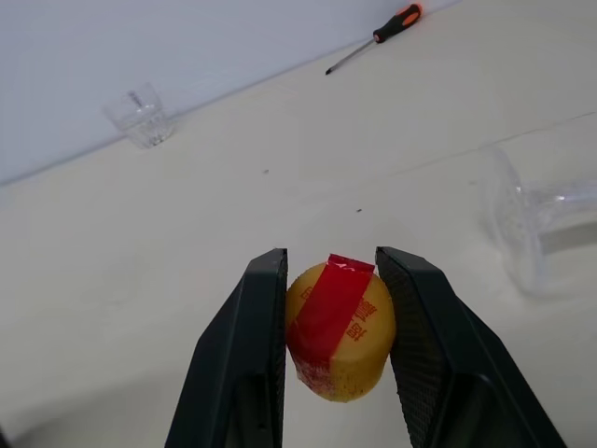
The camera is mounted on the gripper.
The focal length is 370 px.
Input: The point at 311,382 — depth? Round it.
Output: 8 cm
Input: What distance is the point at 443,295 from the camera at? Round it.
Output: 7 cm
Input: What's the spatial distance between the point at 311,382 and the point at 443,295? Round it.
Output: 3 cm
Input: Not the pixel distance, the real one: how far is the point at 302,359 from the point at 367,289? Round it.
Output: 2 cm
